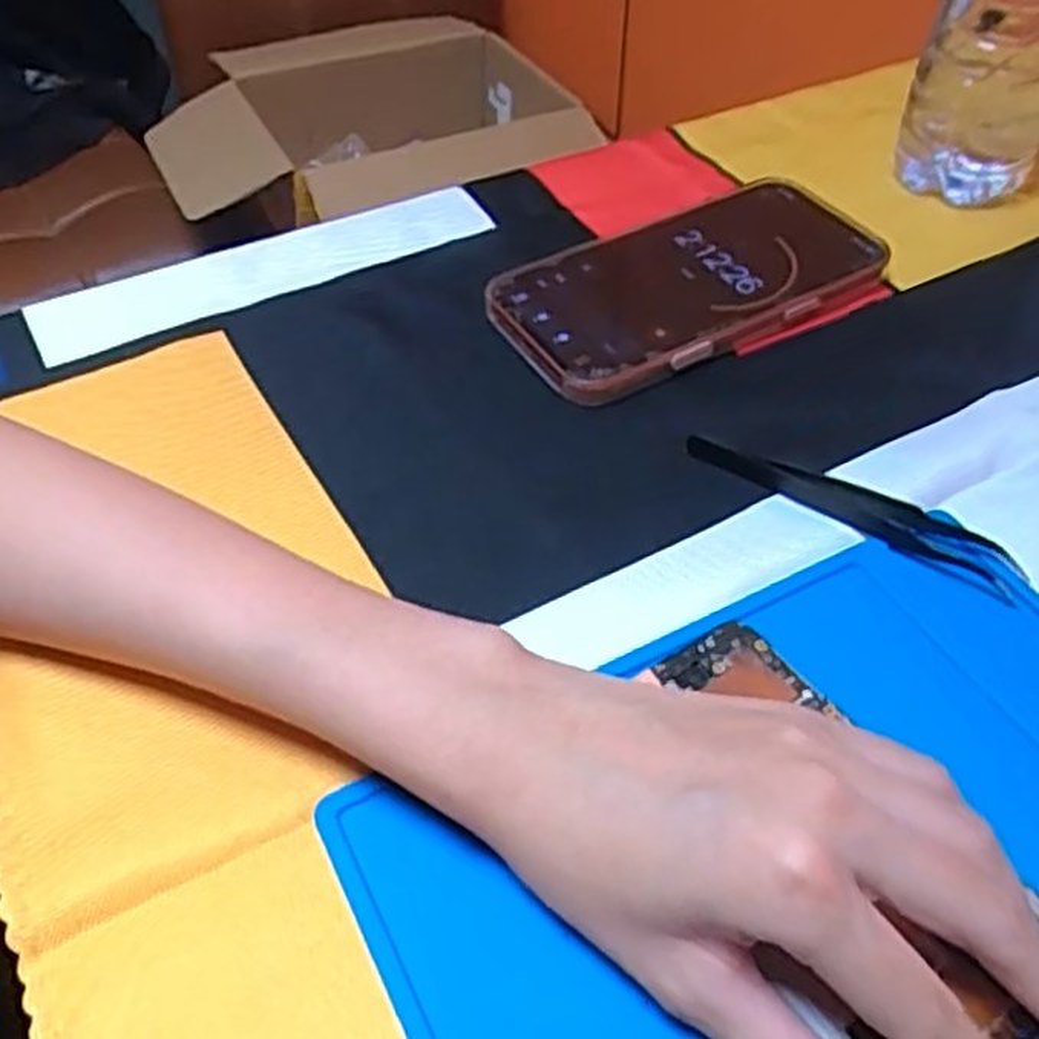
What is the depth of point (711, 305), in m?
0.413
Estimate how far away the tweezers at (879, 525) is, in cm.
33.6
